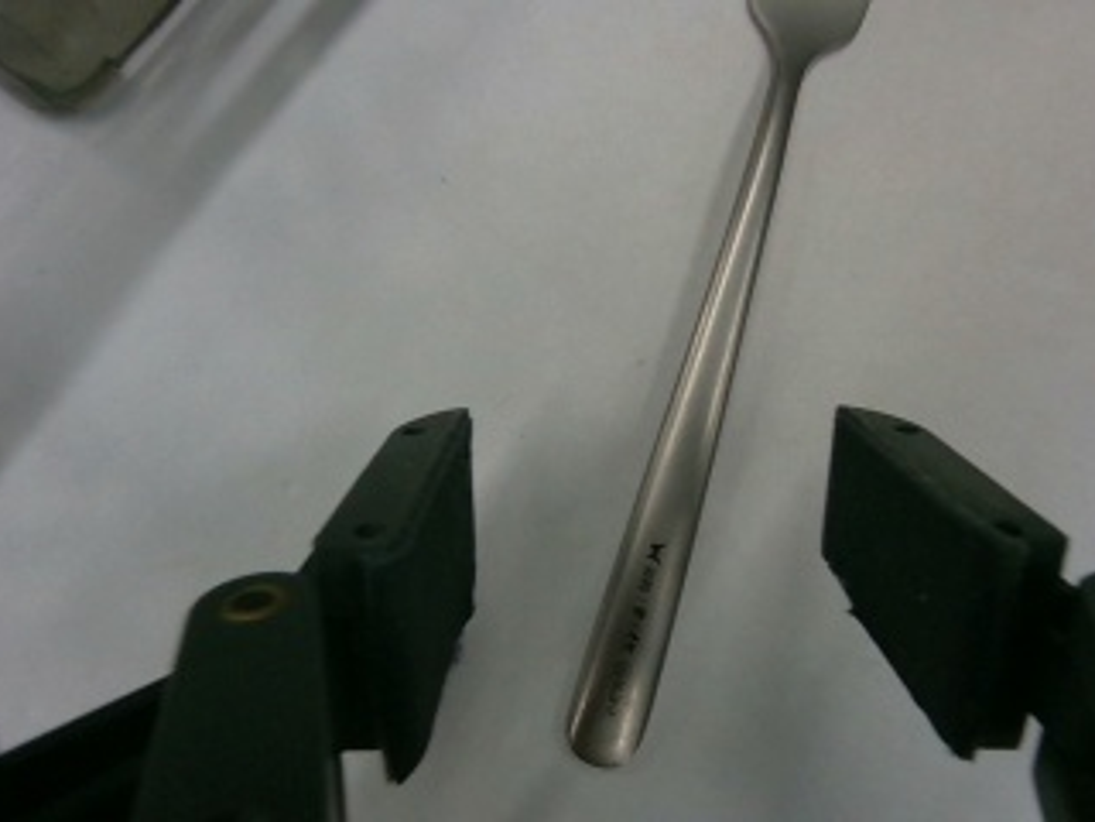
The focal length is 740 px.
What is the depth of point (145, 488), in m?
0.123
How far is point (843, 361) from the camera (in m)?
0.134
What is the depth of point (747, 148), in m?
0.136
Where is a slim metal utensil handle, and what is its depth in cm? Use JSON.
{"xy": [621, 666], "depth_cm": 12.6}
